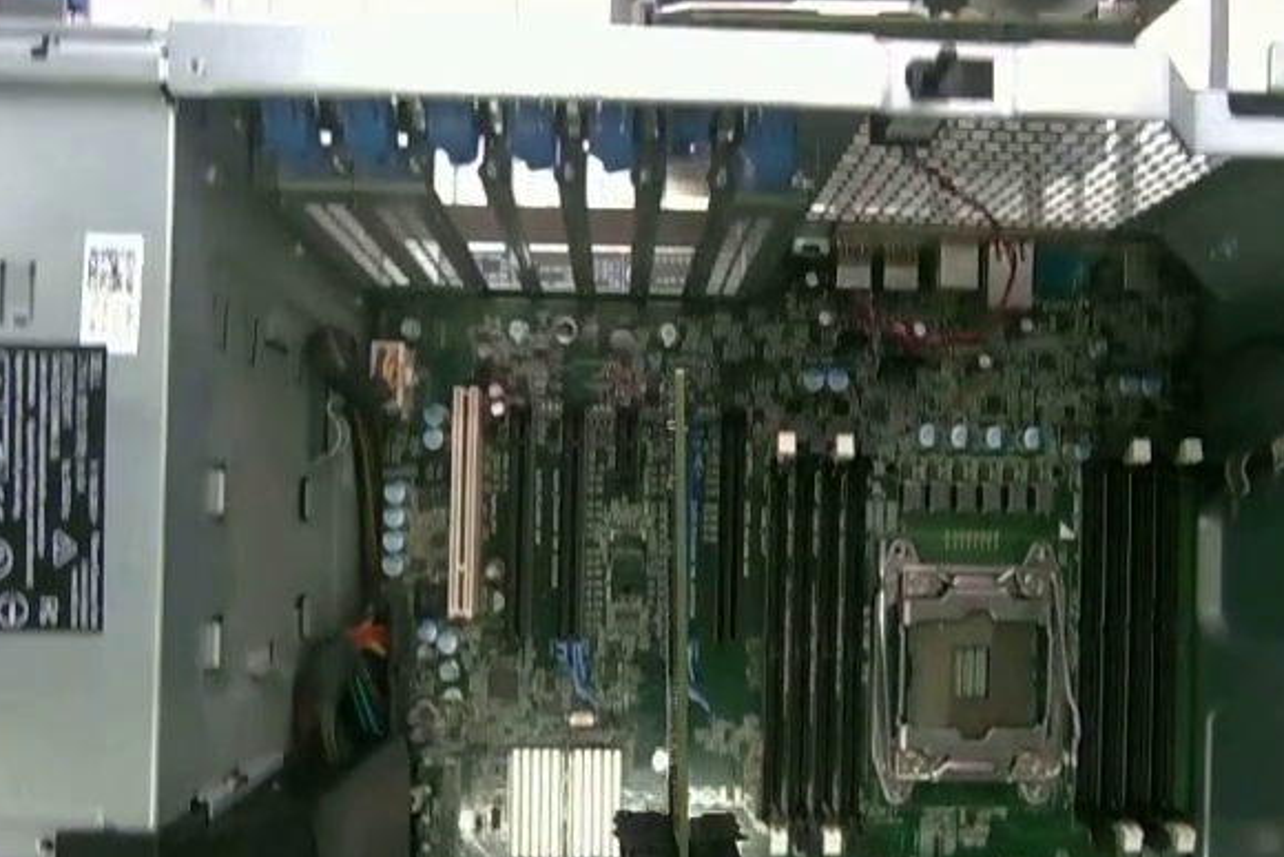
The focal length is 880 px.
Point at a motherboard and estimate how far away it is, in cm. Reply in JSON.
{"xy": [742, 559], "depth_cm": 34.0}
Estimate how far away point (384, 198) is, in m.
0.241
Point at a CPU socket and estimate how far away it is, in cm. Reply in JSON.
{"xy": [975, 703], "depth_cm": 33.9}
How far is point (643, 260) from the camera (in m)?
0.293
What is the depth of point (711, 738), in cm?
33.9
